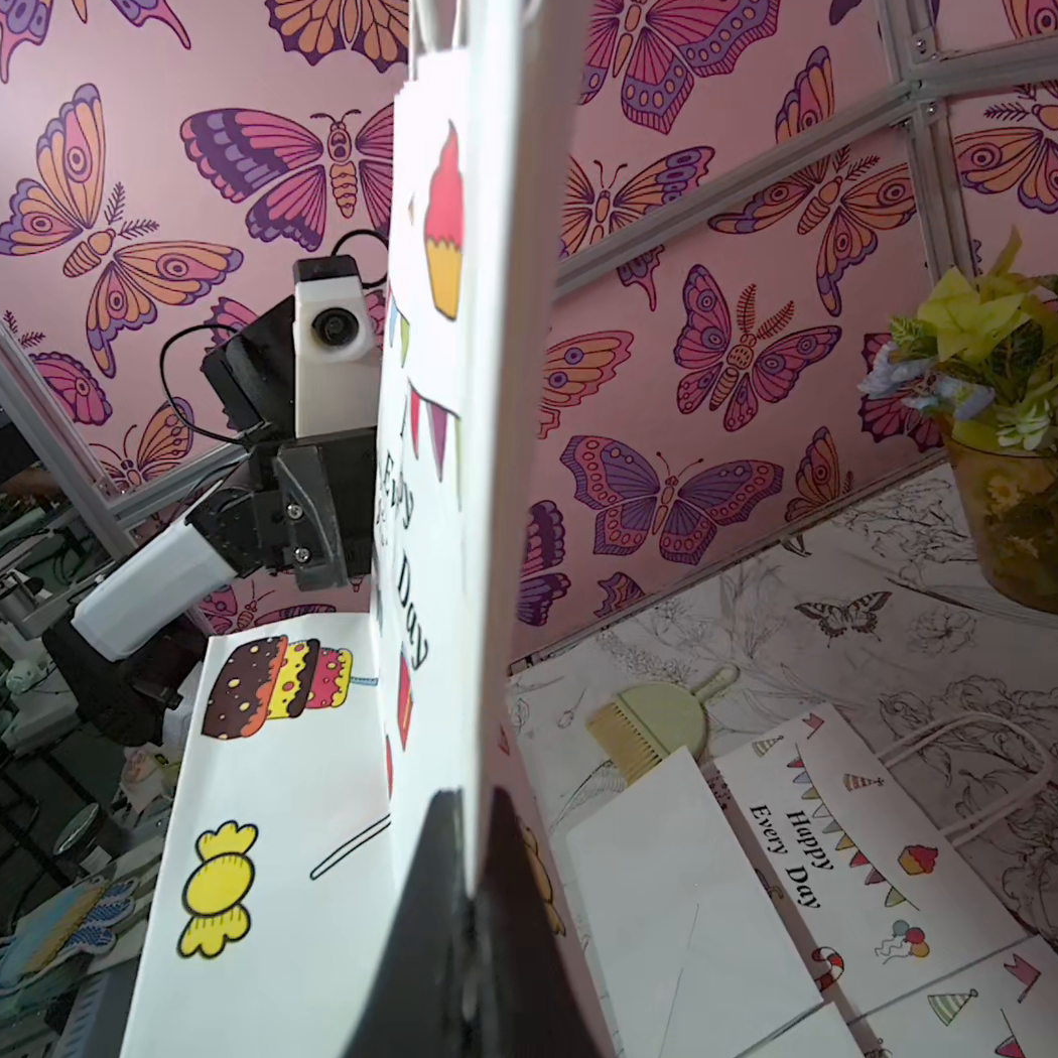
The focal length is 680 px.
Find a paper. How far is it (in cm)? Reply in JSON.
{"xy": [708, 981], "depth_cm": 47.8}
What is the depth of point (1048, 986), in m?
0.406
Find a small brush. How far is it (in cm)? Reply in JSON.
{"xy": [648, 721], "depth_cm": 70.3}
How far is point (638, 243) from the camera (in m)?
0.771
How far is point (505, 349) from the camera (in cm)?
6.6
